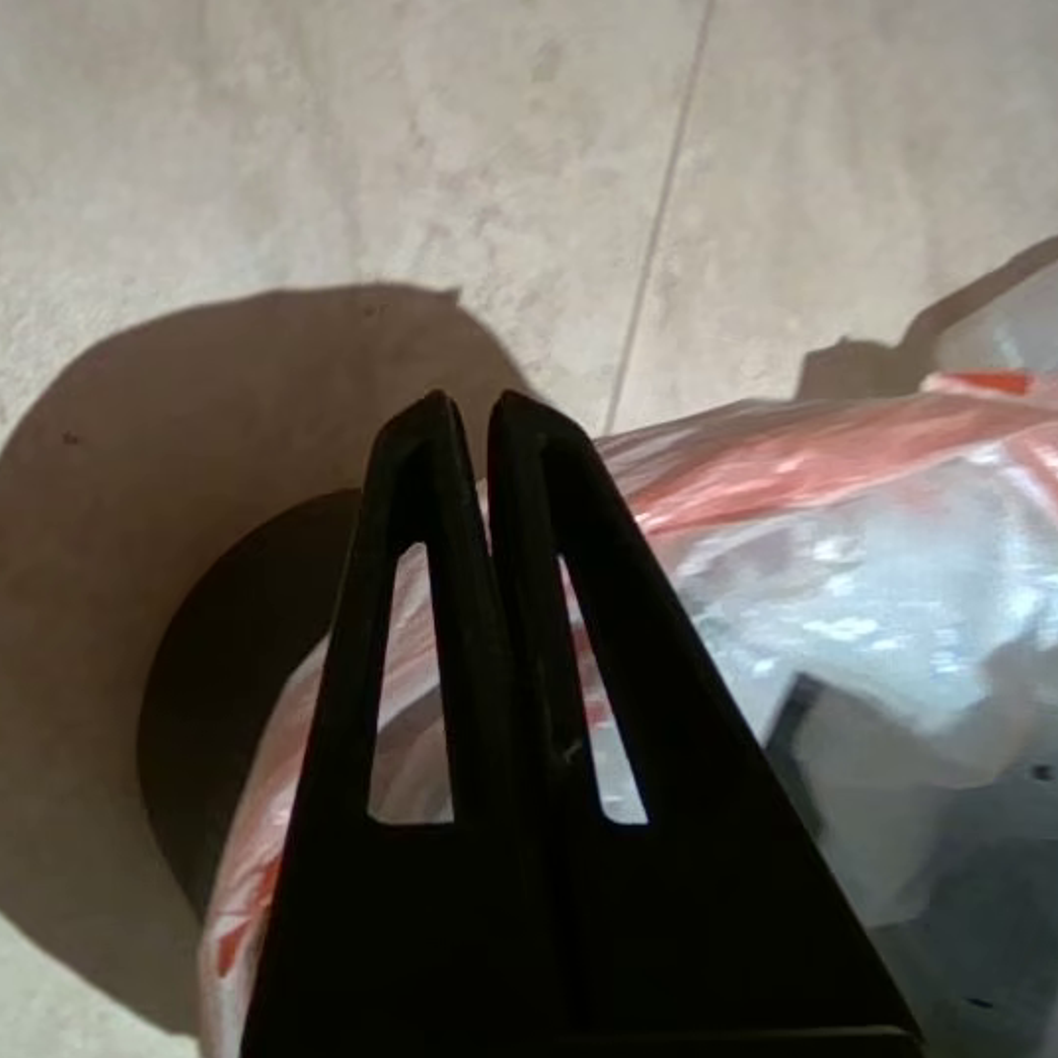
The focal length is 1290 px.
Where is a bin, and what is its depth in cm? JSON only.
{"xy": [206, 717], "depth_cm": 49.6}
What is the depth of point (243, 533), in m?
0.51
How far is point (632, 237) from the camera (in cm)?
56.2
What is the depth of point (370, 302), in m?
0.52
